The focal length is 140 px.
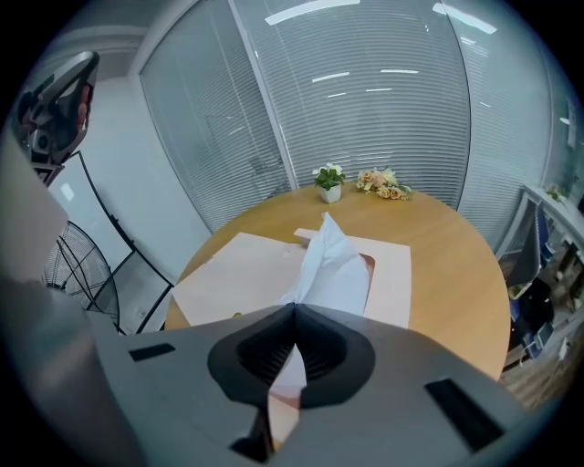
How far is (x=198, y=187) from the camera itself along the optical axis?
108.9cm

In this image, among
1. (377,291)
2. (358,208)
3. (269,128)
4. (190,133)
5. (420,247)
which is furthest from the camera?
(190,133)

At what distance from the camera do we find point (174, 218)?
110.5 centimetres

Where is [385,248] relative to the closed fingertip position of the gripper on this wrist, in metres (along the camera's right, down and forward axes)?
(0.181, -0.025, 0.126)

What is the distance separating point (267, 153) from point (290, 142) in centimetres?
16.6

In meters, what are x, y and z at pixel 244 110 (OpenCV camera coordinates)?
(-0.304, -0.756, 0.651)

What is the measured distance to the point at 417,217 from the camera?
33.4 cm

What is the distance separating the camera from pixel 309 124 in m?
0.641

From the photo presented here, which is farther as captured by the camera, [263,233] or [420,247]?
[263,233]

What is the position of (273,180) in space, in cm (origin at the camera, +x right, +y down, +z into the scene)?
(-13.9, -36.9, 90.2)

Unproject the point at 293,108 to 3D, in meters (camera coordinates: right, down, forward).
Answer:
(-0.002, -0.691, 0.600)

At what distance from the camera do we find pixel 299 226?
0.473 meters

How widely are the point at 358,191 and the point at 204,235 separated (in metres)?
1.520

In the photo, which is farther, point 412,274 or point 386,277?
point 412,274

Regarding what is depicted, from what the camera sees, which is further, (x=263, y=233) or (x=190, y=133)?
(x=190, y=133)

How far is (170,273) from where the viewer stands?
1062mm

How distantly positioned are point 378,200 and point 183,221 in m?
1.603

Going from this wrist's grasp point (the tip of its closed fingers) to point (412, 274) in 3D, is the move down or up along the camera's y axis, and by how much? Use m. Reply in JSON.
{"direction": "down", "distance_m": 0.027}

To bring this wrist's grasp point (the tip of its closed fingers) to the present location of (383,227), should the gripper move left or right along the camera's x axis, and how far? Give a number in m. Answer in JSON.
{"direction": "right", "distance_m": 0.261}

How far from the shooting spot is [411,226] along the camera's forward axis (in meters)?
0.315

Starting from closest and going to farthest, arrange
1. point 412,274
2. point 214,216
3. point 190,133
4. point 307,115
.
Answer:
point 412,274 → point 307,115 → point 190,133 → point 214,216

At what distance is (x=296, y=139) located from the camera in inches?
27.86

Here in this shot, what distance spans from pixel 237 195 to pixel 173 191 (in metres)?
0.735

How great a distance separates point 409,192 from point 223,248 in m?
0.751

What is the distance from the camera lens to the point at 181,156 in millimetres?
930

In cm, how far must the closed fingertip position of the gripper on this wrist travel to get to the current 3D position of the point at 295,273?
21.0

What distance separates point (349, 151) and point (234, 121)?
0.748 m
